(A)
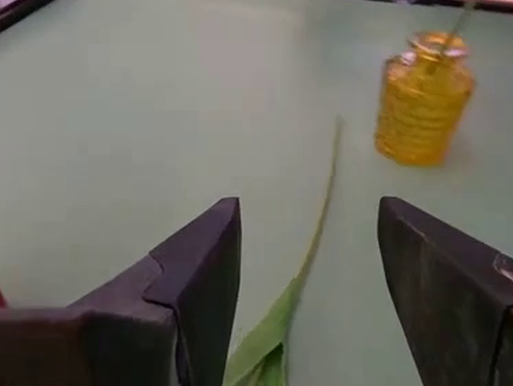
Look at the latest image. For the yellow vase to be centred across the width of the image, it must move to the left.
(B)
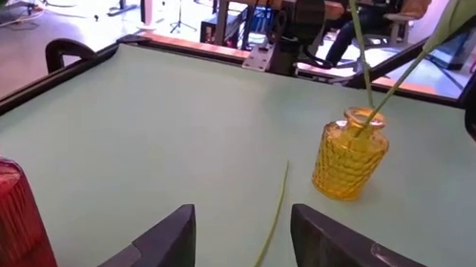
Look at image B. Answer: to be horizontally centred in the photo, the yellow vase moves left.
